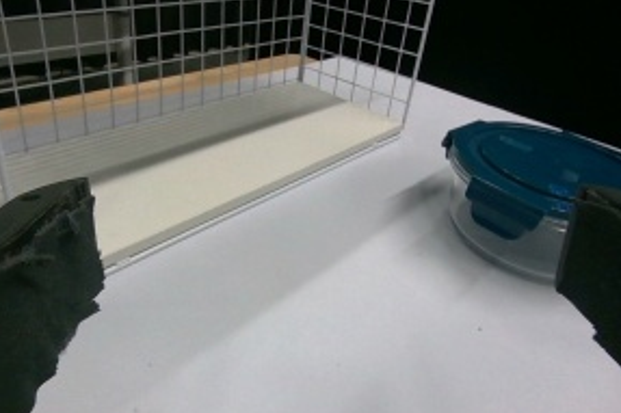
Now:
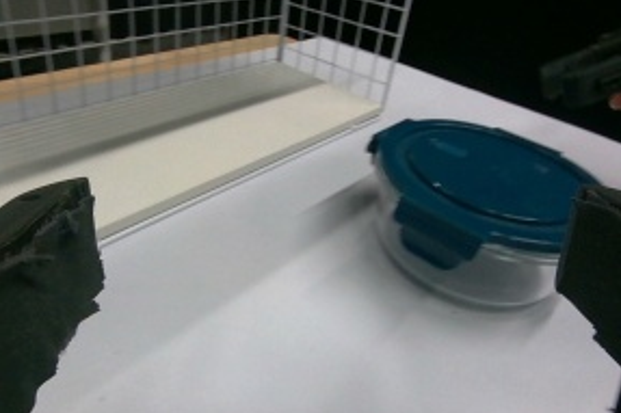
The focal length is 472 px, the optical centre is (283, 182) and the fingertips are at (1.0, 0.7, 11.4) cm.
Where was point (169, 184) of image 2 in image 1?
[198, 201]
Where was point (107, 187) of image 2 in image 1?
[137, 203]
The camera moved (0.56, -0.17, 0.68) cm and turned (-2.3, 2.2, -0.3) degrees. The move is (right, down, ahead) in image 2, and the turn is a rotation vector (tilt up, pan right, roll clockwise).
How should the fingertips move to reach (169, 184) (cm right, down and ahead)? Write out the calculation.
Match in image 1: (198, 201)
Lens distortion: small
Corrected for the turn = (198, 201) rotated by (2.3, -2.2, 0.3) degrees = (179, 182)
Disparity in x = 179 - 169 = 10 px
Pixels from centre = 179 - 283 = -104 px
Depth = (focal length × move right - pixels from centre × move ahead) / disparity = (472 × 0.56 - (-104) × 0.68) / 10 = (264.32 - (-70.72)) / 10 = 335.04 / 10 = 33.5 cm
Right of the camera = (x - centre x) × depth / focal length = (169 - 283) × 33.5 / 472 = -8.1 cm
Down from the camera = (y - centre y) × depth / focal length = (184 - 182) × 33.5 / 472 = 0.1 cm
From the fingertips = (right, down, depth) - fingertips = (-8.1, 0.1, 33.5) - (1.0, 0.7, 11.4) = (-9.1, -0.6, 22.1) cm
Between the fingers? no
